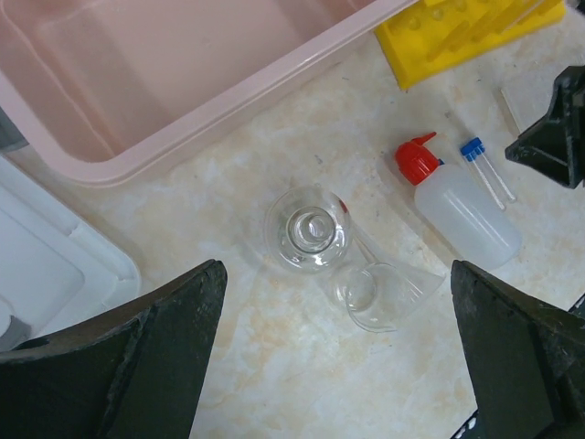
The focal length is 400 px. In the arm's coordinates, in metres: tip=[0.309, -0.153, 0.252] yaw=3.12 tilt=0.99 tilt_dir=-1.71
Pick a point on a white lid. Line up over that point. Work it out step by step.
White lid: pixel (35, 269)
Going straight down, the gripper lands at: (294, 267)
Error right in the picture ≈ -0.216 m
Error up in the picture ≈ -0.004 m
Picture right, in the arm's axes = (cos(yaw), sin(yaw)) = (cos(3.12), sin(3.12)) = (-1.000, 0.022)
Picture up, in the arm's axes = (-sin(yaw), cos(yaw)) = (-0.022, -1.000)
Move = error right * picture right + error up * picture up = -0.216 * (-1.000, 0.022) + (-0.004) * (-0.022, -1.000) = (0.216, -0.001) m
Goal = tip + move = (0.309, -0.153) + (0.216, -0.001) = (0.525, -0.154) m
Length of the move = sqrt(0.216^2 + (-0.001)^2) = 0.216 m
Lined up already (within 0.02 m)? 0.216 >= 0.02, so no
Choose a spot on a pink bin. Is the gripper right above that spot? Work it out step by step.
Pink bin: pixel (121, 78)
Going straight down, the gripper lands at: (294, 267)
Error right in the picture ≈ -0.159 m
Error up in the picture ≈ 0.170 m
Picture right, in the arm's axes = (cos(yaw), sin(yaw)) = (cos(3.12), sin(3.12)) = (-1.000, 0.022)
Picture up, in the arm's axes = (-sin(yaw), cos(yaw)) = (-0.022, -1.000)
Move = error right * picture right + error up * picture up = -0.159 * (-1.000, 0.022) + 0.170 * (-0.022, -1.000) = (0.155, -0.173) m
Goal = tip + move = (0.309, -0.153) + (0.155, -0.173) = (0.464, -0.326) m
Length of the move = sqrt(0.155^2 + (-0.173)^2) = 0.232 m
Lined up (within 0.02 m)? 0.232 >= 0.02, so no
